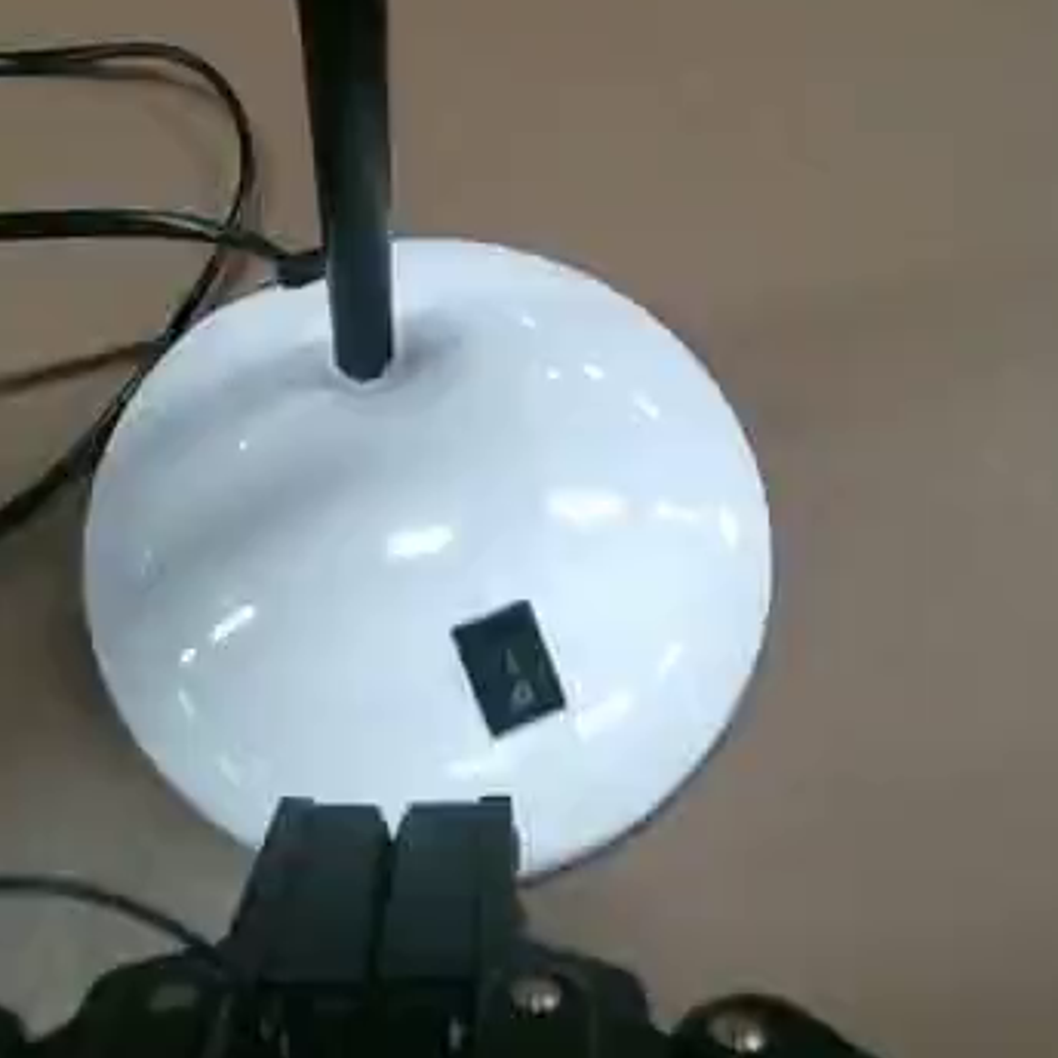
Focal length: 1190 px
Question: How far should the jaws open to grab the switch at (x=509, y=672)?
Answer: Roughly 1.6 cm.

Question: How far is the switch at (x=509, y=672) from where the picture was taken?
Answer: Roughly 22.4 cm.

